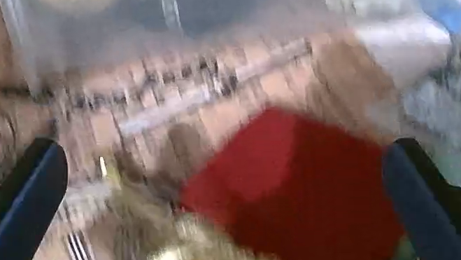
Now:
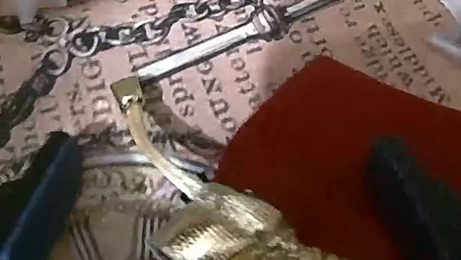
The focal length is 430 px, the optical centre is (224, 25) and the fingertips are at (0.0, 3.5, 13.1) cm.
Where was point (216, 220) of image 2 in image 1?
[172, 233]
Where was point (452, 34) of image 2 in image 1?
[385, 89]
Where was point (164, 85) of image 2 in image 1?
[138, 136]
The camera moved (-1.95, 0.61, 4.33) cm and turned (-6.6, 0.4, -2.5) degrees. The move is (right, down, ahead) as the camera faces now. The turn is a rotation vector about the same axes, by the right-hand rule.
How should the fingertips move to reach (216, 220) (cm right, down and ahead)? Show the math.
Match in image 1: (172, 233)
Lens distortion: too large to triangulate
Estimated depth ~ 8.7 cm
Right of the camera ~ -0.2 cm
Down from the camera ~ 4.3 cm
Offset = (right, down, depth) - fingertips = (-0.2, 4.3, 8.7) - (0.0, 3.5, 13.1) = (-0.2, 0.8, -4.4) cm
Would the fingertips close on that exact spot? maybe
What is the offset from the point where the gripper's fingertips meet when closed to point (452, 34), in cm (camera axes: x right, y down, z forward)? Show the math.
Match in image 1: (385, 89)
Lens distortion: too large to triangulate
Estimated depth ~ 16.6 cm
Right of the camera ~ 9.8 cm
Down from the camera ~ 0.4 cm
Offset = (right, down, depth) - fingertips = (9.8, 0.4, 16.6) - (0.0, 3.5, 13.1) = (9.8, -3.1, 3.5) cm
Would the fingertips close on that exact spot? no
